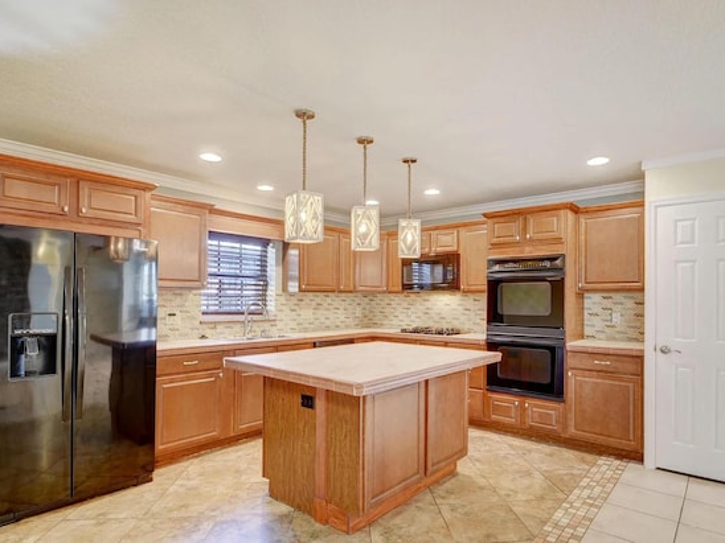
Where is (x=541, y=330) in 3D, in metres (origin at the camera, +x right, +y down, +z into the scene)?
(1.70, 0.56, 4.21)

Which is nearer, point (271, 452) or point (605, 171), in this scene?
point (271, 452)

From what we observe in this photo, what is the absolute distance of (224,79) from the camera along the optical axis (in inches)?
92.7

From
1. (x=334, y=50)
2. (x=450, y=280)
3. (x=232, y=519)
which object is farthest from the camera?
(x=450, y=280)

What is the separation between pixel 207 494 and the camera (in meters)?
3.14

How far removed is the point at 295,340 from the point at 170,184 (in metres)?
1.89

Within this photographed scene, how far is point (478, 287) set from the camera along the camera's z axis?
5.00 m

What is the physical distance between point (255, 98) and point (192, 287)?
2183 mm

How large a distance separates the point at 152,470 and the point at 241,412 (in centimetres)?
90

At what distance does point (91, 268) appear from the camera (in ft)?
10.2

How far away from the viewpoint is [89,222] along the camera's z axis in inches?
128

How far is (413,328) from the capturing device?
5747 mm

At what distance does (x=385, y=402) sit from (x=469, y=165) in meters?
2.12

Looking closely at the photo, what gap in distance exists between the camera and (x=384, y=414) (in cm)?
268

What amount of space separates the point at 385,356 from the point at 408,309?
2.89m

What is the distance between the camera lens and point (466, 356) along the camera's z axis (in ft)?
10.4

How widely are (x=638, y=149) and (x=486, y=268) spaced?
197 cm

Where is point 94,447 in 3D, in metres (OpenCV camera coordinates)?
(-1.76, 1.16, 3.09)

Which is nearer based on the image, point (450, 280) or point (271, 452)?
point (271, 452)

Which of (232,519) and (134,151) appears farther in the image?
(134,151)

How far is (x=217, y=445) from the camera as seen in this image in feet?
13.4

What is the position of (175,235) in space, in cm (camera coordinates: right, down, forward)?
(-163, -31, 408)

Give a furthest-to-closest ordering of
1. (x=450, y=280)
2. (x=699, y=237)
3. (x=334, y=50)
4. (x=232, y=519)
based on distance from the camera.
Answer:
(x=450, y=280)
(x=699, y=237)
(x=232, y=519)
(x=334, y=50)
